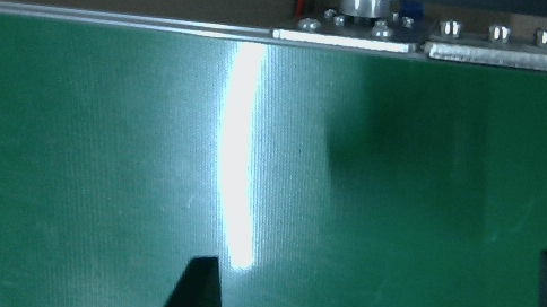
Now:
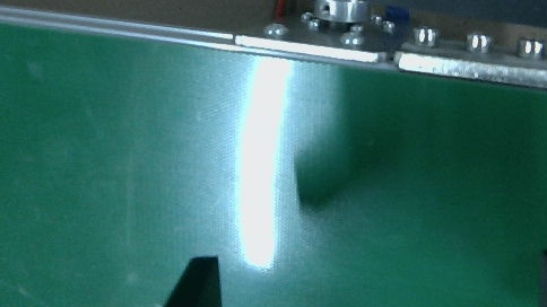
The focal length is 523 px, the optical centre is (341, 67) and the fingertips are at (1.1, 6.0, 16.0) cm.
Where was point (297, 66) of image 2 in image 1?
[329, 57]
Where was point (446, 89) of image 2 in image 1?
[470, 75]
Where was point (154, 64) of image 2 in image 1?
[176, 56]
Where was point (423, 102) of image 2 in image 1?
[447, 87]
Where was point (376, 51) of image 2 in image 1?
[407, 42]
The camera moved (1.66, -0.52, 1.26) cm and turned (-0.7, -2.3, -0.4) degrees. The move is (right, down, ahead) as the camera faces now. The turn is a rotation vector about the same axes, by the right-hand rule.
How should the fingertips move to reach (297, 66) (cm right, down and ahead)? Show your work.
Match in image 1: (329, 57)
Lens distortion: small
Without the rotation = (329, 57) rotated by (0.7, 2.3, 0.4) degrees = (350, 51)
Parallax in x = 350 - 297 = 53 px
Pixels from centre = 350 - 341 = 9 px
Depth = (focal length * move right - pixels from centre * move ahead) / parallax = (523 * 1.66 - 9 * 1.26) / 53 = (868.18 - 11.34) / 53 = 856.84 / 53 = 16.2 cm
Right of the camera = (x - centre x) * depth / focal length = (297 - 341) * 16.2 / 523 = -1.4 cm
Down from the camera = (y - centre y) * depth / focal length = (66 - 67) * 16.2 / 523 = 0.0 cm
From the fingertips = (right, down, depth) - fingertips = (-1.4, 0.0, 16.2) - (1.1, 6.0, 16.0) = (-2.5, -6.0, 0.2) cm
Between the fingers? no
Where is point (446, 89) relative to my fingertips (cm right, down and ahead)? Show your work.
Match in image 1: (470, 75)
Lens distortion: small
Without the rotation = (470, 75) rotated by (0.7, 2.3, 0.4) degrees = (492, 70)
Parallax in x = 492 - 446 = 46 px
Pixels from centre = 492 - 341 = 151 px
Depth = (focal length * move right - pixels from centre * move ahead) / parallax = (523 * 1.66 - 151 * 1.26) / 46 = (868.18 - 190.26) / 46 = 677.92 / 46 = 14.7 cm
Right of the camera = (x - centre x) * depth / focal length = (446 - 341) * 14.7 / 523 = 3.0 cm
Down from the camera = (y - centre y) * depth / focal length = (89 - 67) * 14.7 / 523 = 0.6 cm
From the fingertips = (right, down, depth) - fingertips = (3.0, 0.6, 14.7) - (1.1, 6.0, 16.0) = (1.9, -5.4, -1.3) cm
Between the fingers? no
